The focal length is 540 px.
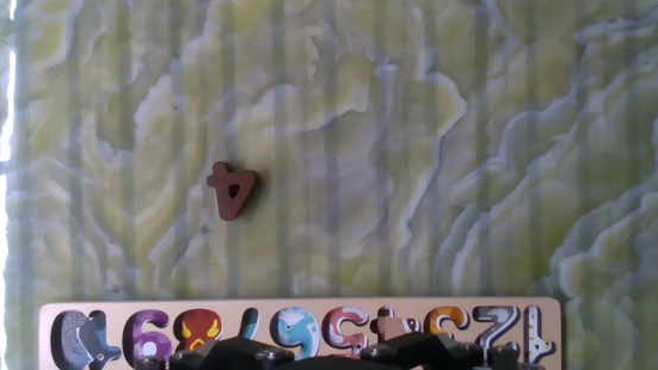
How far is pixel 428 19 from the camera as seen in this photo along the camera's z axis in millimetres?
428

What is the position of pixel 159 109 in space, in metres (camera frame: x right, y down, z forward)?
(-0.133, -0.060, 0.427)

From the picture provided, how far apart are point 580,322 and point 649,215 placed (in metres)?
0.10

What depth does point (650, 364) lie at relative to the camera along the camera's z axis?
0.43 m

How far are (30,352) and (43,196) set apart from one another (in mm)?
122

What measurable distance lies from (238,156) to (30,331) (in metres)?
0.21

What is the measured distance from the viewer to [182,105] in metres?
0.43

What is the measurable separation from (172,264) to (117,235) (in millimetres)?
48

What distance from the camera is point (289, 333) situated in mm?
421

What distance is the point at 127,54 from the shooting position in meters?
0.43

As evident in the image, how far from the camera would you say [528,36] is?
0.43m

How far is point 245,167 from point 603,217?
287 mm

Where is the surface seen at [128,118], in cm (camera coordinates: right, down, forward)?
(-15.7, -5.2, 42.7)

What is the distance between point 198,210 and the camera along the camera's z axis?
42.7 centimetres

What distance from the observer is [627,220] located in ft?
1.40

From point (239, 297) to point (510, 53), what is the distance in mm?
289

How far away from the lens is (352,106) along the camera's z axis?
42.7 cm

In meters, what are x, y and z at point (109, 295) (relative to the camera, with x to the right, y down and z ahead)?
(-0.172, 0.086, 0.426)
